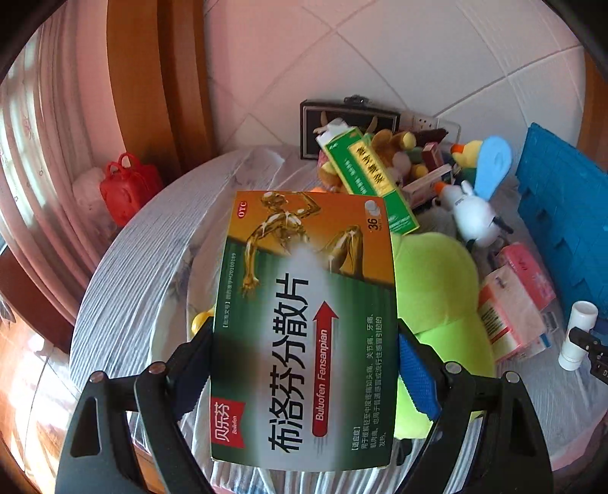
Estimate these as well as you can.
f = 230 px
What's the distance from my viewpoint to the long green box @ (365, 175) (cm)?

About 27 centimeters.

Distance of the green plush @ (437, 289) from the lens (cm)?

Roughly 16 centimeters from the viewpoint.

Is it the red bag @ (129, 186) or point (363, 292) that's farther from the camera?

Probably the red bag @ (129, 186).

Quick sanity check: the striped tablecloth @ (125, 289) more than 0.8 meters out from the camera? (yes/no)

no

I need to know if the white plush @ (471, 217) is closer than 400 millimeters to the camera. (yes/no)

yes

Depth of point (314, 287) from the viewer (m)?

It's 0.11 meters away.

